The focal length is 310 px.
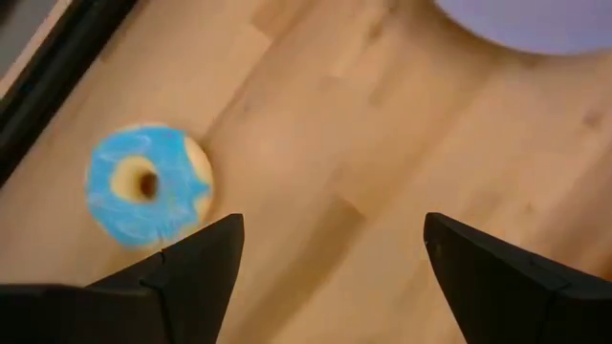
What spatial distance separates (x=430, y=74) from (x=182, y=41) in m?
0.172

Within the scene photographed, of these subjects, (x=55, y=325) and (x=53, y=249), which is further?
(x=53, y=249)

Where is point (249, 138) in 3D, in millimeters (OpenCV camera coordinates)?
(-41, -26, 215)

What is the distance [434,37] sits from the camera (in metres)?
0.208

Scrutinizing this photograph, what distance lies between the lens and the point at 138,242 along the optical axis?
0.191 meters

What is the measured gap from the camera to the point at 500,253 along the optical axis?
74mm

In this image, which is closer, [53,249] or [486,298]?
[486,298]

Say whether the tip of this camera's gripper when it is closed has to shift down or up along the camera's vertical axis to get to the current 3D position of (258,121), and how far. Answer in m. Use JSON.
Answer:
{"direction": "up", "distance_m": 0.056}

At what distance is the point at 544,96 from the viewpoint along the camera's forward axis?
20.7 cm

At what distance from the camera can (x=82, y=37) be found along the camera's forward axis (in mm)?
204

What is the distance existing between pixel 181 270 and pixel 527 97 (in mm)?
237

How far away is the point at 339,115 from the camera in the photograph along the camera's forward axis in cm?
21.2

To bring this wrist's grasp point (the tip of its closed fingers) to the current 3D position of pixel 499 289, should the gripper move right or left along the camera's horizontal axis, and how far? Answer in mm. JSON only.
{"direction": "right", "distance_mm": 34}

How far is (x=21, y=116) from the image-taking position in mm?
207

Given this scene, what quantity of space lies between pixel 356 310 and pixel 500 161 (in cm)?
14.3

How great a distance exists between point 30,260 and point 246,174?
17.2 centimetres

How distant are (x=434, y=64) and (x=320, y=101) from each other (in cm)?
8.1

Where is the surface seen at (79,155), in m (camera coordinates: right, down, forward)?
(-0.164, -0.014, 0.219)

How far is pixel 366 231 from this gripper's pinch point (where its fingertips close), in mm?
111

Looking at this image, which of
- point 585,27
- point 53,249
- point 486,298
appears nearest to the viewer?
point 486,298

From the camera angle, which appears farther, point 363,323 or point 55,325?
point 363,323

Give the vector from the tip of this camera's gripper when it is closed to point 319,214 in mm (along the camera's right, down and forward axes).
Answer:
(-2, 8, 106)

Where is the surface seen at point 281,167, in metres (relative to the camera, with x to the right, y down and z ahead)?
(-0.019, -0.005, 0.215)

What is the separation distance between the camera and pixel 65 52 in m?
0.204

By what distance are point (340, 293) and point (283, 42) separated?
0.587ft

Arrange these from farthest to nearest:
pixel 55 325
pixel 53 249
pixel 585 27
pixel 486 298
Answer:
pixel 53 249 → pixel 585 27 → pixel 486 298 → pixel 55 325

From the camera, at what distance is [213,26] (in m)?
0.212
